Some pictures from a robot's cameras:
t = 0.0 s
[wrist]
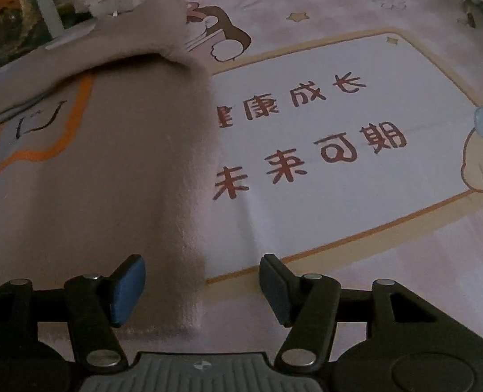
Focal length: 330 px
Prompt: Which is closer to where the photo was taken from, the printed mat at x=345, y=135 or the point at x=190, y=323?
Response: The point at x=190, y=323.

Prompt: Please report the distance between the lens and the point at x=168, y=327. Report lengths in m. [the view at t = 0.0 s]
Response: Roughly 0.155 m.

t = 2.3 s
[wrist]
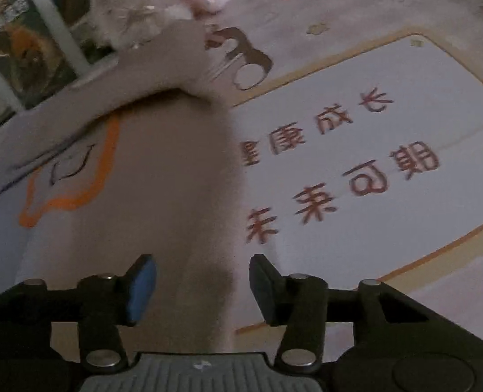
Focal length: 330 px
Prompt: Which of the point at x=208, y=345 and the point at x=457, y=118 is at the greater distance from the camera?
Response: The point at x=457, y=118.

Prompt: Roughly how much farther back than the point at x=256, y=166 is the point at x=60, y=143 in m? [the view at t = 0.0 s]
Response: Roughly 0.046 m.

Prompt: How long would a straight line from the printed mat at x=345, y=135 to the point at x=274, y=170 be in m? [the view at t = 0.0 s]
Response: Roughly 0.055 m.

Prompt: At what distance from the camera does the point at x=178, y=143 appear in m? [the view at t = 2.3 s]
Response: Roughly 0.269 m.

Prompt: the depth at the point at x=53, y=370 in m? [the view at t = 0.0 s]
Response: Roughly 0.047 m.

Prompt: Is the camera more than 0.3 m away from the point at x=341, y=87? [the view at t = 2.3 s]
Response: No.

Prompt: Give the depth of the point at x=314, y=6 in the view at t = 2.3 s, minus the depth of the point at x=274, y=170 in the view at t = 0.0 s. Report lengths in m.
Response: 0.147 m.

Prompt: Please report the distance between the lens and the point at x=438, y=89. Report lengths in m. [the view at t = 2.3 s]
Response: Roughly 0.212 m.

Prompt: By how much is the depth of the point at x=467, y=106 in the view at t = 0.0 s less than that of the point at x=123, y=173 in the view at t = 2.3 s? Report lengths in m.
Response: 0.068 m.

